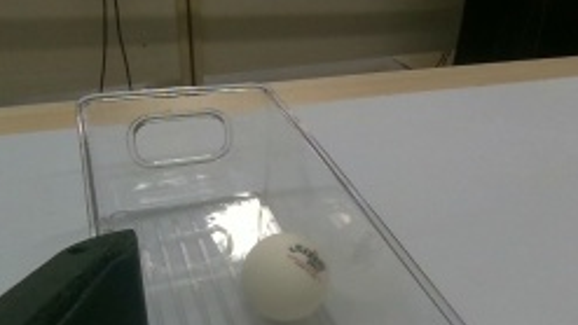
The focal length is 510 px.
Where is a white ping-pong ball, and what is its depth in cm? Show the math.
Position in the image: (286, 277)
Edges: (284, 234), (284, 321)
Apparent size = 321 - 234 = 87 px
True size: about 3.8 cm
Depth = focal length * true size / apparent size = 510 * 3.8 / 87 = 22.3 cm
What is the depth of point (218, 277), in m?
0.266
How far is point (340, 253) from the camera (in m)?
0.240
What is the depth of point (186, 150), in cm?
31.3
